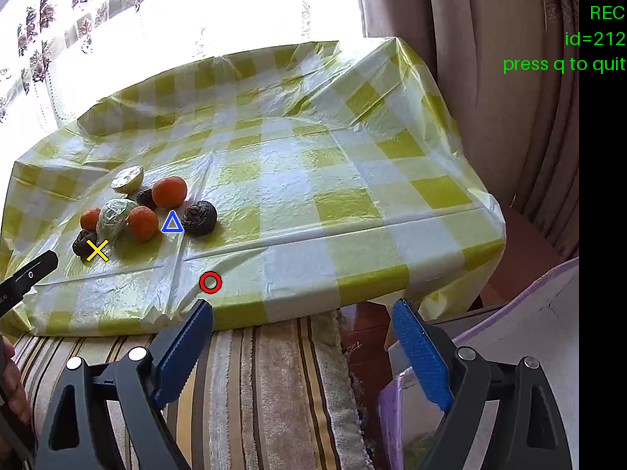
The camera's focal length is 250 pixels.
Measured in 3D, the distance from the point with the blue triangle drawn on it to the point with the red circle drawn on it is 11.6 centimeters.
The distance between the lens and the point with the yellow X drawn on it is 25.9 centimeters.
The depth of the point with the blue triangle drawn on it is 27.1 centimeters.
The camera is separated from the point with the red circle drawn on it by 19.7 centimeters.
